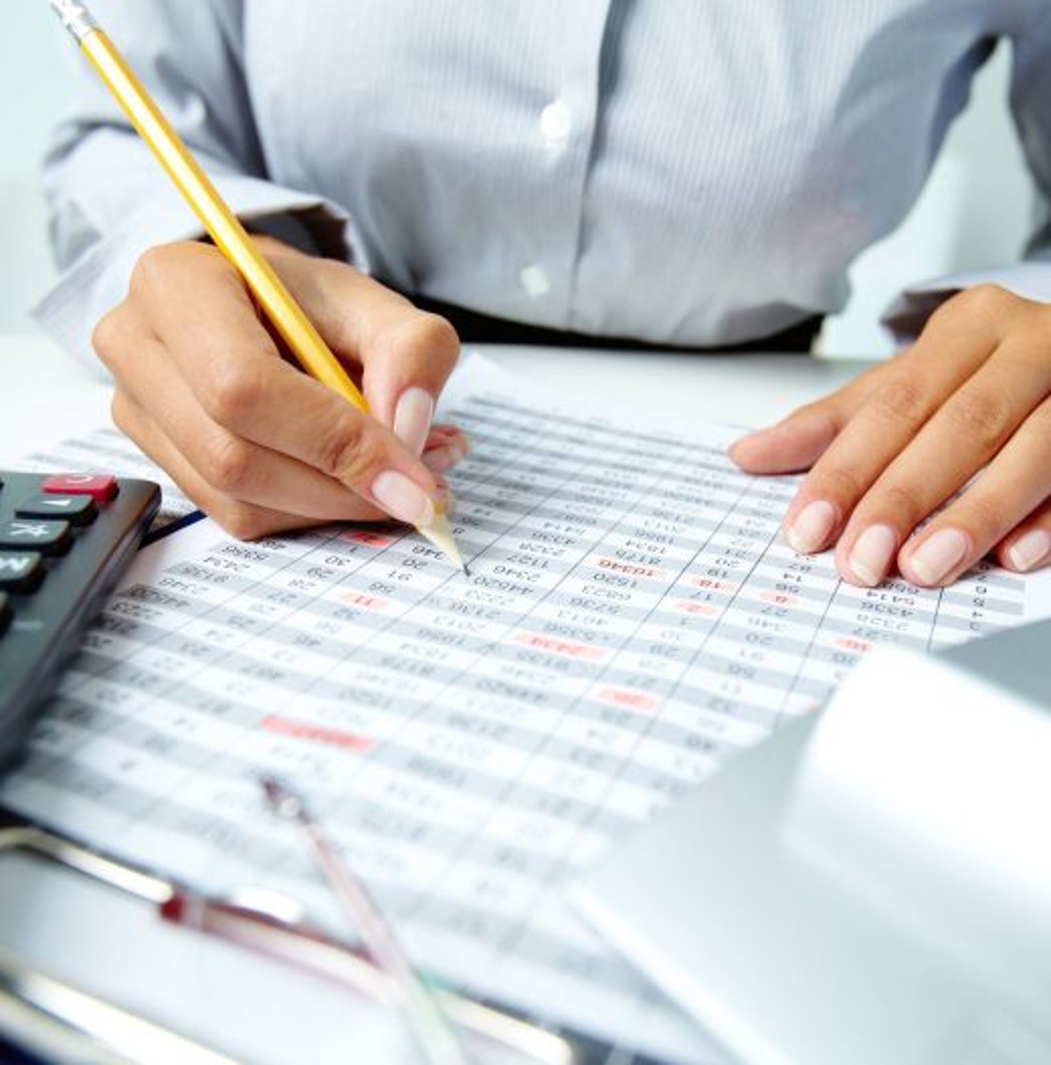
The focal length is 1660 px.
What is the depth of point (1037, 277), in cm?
46.8
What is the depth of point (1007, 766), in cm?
24.6
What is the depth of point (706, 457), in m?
0.41
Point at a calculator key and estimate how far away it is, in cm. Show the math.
Pixel: (59, 508)
Opposite edges: (15, 508), (98, 510)
Size in the image = sqrt((98 - 15)**2 + (510 - 508)**2) = 83 px
Physical size ~ 1.6 cm
Depth = focal length * physical size / size in the image = 1660 * 1.6 / 83 = 32.0 cm
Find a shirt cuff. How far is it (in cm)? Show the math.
Pixel: (182, 225)
Opposite edges: (33, 310), (328, 201)
Size in the image = sqrt((328 - 33)**2 + (310 - 201)**2) = 314 px
Physical size ~ 8.7 cm
Depth = focal length * physical size / size in the image = 1660 * 8.7 / 314 = 46.0 cm
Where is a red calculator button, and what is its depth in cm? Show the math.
Pixel: (83, 486)
Opposite edges: (43, 483), (116, 488)
Size in the image = sqrt((116 - 43)**2 + (488 - 483)**2) = 73 px
Physical size ~ 1.5 cm
Depth = focal length * physical size / size in the image = 1660 * 1.5 / 73 = 34.1 cm
